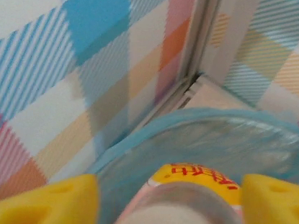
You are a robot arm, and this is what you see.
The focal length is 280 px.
What advance is still needed to bring the fingertips level with the metal corner post at <211, 3>? Report lengths in inches. No need to be exact. Answer in a sentence.
Answer: The gripper's remaining advance to be level with the metal corner post at <211, 3> is 17 inches.
How much left-right adjustment before the fingers are lined up with the metal corner post at <211, 3>? Report lengths in inches. No need to be exact. Answer in a sentence.
Answer: The horizontal offset in the image from the tool tip to the metal corner post at <211, 3> is 3 inches to the right.
